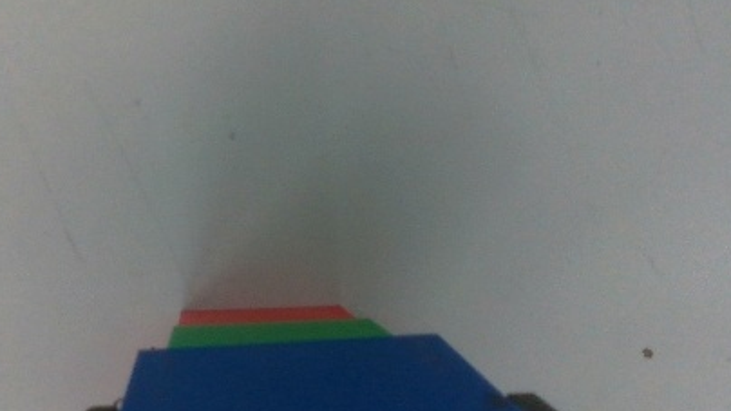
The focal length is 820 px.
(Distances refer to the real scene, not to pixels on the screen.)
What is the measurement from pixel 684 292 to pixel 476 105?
0.302 ft

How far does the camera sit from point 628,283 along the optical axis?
0.899 feet

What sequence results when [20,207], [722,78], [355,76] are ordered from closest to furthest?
[20,207] → [355,76] → [722,78]

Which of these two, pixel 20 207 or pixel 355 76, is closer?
pixel 20 207

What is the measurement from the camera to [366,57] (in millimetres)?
257

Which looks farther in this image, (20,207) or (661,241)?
(661,241)

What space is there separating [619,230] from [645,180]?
1.8 centimetres

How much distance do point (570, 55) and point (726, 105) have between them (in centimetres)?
5.5

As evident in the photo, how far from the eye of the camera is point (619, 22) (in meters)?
0.273

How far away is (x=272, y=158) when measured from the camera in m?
0.251

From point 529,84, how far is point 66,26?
5.63 inches

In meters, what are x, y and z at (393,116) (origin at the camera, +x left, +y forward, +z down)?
(-0.009, 0.259, -0.027)

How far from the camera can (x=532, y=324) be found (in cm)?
26.8

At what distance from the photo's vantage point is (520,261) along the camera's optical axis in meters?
0.267

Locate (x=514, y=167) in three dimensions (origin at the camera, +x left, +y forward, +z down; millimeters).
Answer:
(-47, 267, -12)

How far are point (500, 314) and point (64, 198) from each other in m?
0.140

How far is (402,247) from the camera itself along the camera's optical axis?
0.259m

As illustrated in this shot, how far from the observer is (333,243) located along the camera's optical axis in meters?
0.255

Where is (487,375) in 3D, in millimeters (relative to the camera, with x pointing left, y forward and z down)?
(-39, 265, 55)

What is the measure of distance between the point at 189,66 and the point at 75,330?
0.087m

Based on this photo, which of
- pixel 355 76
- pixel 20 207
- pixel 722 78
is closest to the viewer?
pixel 20 207

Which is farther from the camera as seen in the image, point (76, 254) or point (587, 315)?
point (587, 315)

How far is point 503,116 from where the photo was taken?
0.266m
